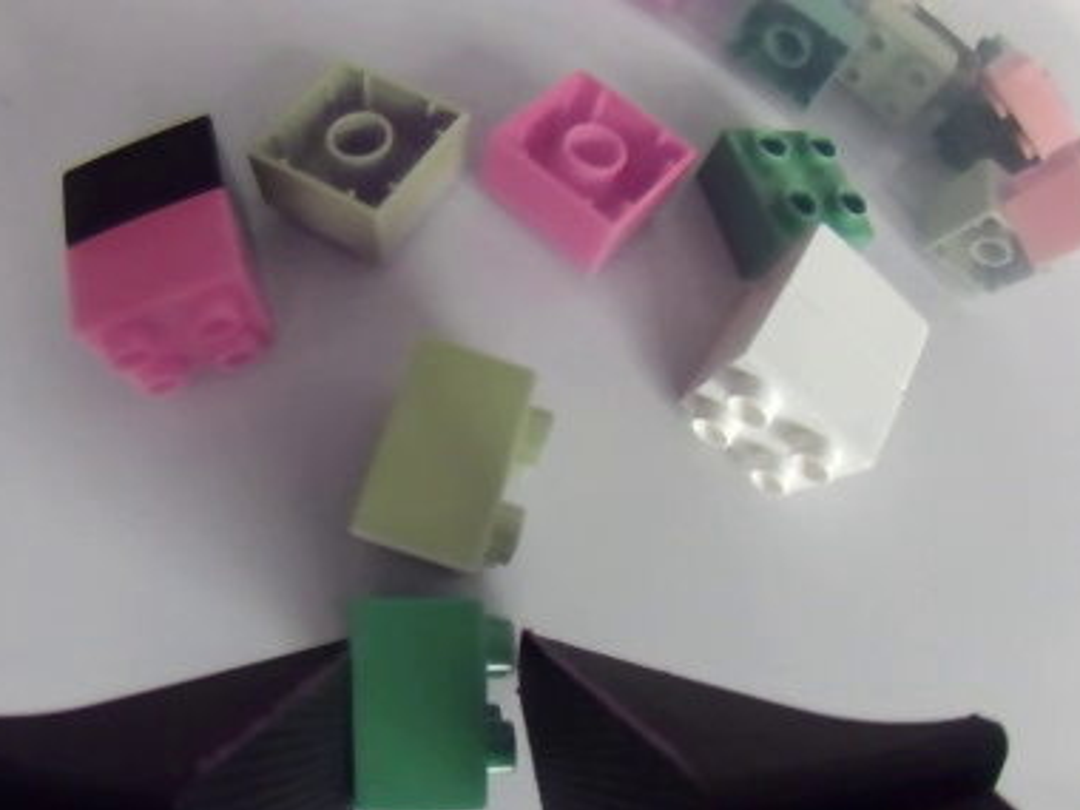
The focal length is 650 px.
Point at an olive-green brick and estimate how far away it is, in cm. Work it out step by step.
Pixel: (450, 459)
Opposite edges: (413, 555), (489, 356)
Apparent span = √((489 - 413)² + (555 - 356)²) = 213 px
True span ≈ 3.1 cm
Depth = focal length × true span / apparent span = 650 × 3.1 / 213 = 9.5 cm
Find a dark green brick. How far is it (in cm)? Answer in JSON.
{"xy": [422, 714], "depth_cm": 8.6}
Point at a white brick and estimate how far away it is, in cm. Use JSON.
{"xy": [802, 353], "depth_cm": 10.0}
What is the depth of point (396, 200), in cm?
11.3
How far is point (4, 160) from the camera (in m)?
0.13
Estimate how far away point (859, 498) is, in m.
0.13
